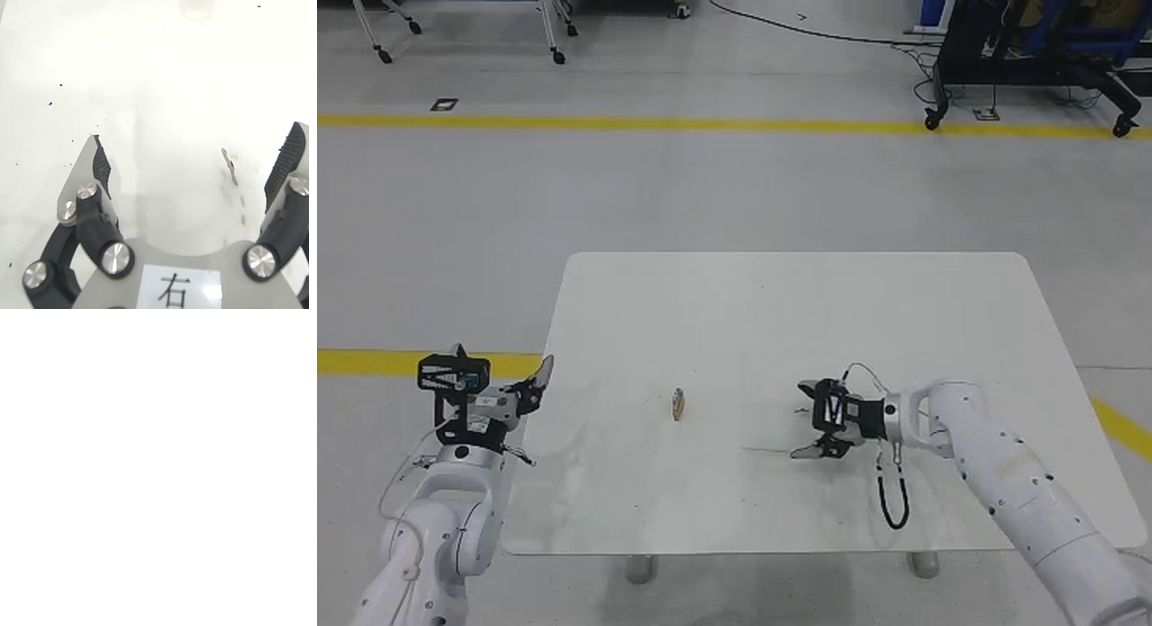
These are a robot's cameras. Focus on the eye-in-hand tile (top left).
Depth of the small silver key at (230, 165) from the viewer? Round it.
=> 0.16 meters or so.
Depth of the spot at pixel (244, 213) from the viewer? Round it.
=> 0.15 meters or so.
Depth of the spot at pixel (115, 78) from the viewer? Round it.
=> 0.19 meters or so.
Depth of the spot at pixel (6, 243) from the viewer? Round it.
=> 0.17 meters or so.
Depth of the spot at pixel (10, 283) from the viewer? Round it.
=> 0.16 meters or so.
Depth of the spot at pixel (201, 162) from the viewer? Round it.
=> 0.16 meters or so.
